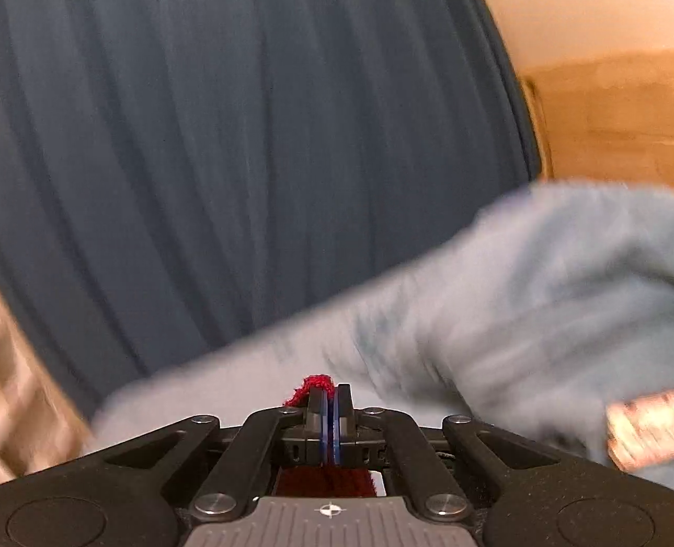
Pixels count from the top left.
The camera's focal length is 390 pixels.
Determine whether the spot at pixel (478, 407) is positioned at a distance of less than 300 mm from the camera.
No.
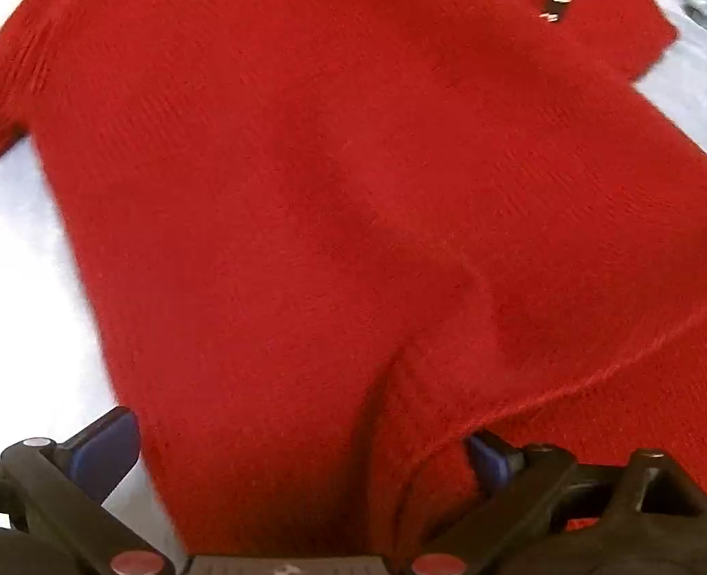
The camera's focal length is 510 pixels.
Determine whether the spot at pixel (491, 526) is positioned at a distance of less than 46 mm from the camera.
No.
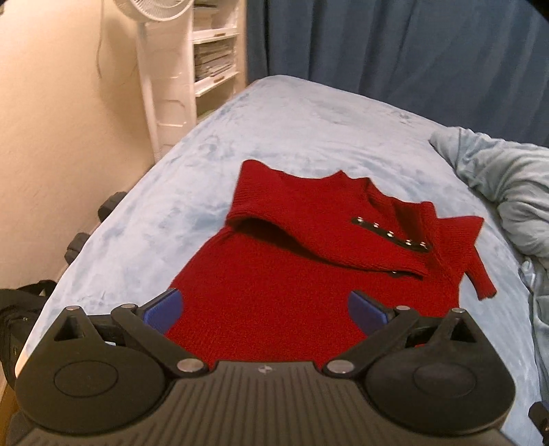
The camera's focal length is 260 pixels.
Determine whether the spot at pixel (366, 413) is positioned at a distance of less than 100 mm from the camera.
Yes.
